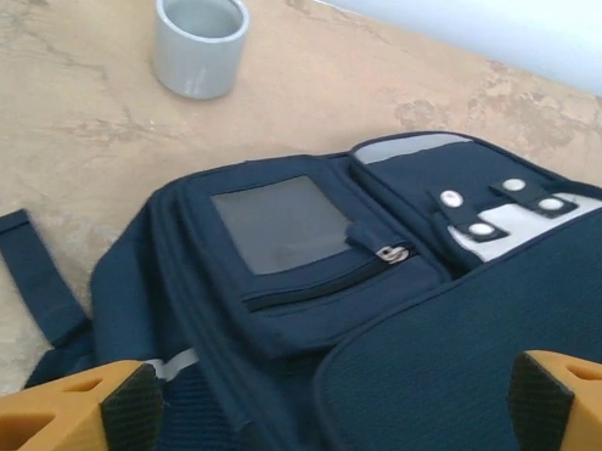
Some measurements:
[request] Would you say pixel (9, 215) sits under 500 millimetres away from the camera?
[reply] yes
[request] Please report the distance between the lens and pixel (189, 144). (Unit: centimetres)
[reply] approx. 40.5 centimetres
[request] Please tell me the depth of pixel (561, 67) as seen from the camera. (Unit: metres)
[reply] approx. 0.645 metres
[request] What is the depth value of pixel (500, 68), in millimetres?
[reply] approx. 595 millimetres
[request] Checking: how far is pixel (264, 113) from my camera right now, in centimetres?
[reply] approx. 44.5 centimetres
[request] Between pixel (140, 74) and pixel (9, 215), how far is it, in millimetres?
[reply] approx. 166 millimetres
